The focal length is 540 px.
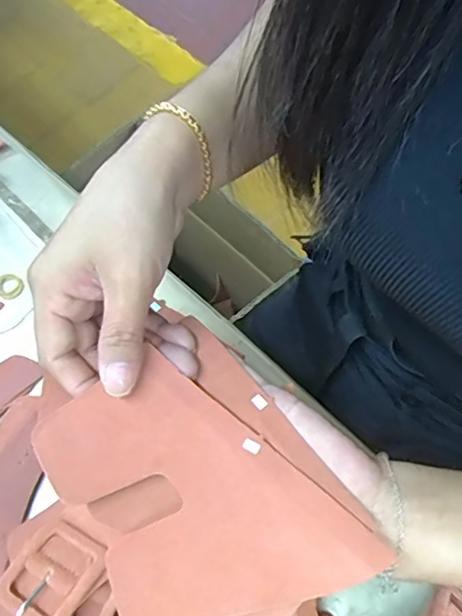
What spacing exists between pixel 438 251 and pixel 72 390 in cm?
18.0

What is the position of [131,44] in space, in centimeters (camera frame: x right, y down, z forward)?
(-27.9, -73.8, 160.1)

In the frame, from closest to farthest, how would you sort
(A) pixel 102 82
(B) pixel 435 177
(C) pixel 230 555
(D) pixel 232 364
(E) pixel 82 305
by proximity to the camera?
(B) pixel 435 177, (C) pixel 230 555, (E) pixel 82 305, (D) pixel 232 364, (A) pixel 102 82

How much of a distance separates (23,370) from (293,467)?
0.800 ft

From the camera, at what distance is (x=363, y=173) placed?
22.5cm

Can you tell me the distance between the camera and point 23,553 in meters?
0.29

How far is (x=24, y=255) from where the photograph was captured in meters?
0.45

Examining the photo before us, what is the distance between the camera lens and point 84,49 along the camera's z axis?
5.113ft

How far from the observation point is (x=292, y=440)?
0.869 ft

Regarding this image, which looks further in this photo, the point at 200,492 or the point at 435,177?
the point at 200,492

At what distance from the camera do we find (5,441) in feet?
1.25

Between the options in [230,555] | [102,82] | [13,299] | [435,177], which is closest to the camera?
[435,177]

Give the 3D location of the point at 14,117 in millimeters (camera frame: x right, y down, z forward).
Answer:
(-541, -473, 1409)

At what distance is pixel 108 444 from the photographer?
0.26 m

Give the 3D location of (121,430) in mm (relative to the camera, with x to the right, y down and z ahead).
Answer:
(-53, 60, 260)

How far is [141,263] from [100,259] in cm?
1.9

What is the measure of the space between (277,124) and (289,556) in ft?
0.61

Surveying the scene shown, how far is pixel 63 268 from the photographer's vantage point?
256 millimetres

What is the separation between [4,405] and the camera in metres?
0.39

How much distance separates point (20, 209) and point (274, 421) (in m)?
0.32

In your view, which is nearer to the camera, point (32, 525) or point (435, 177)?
point (435, 177)

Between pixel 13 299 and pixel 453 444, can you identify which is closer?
pixel 453 444

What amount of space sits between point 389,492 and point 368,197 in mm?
141
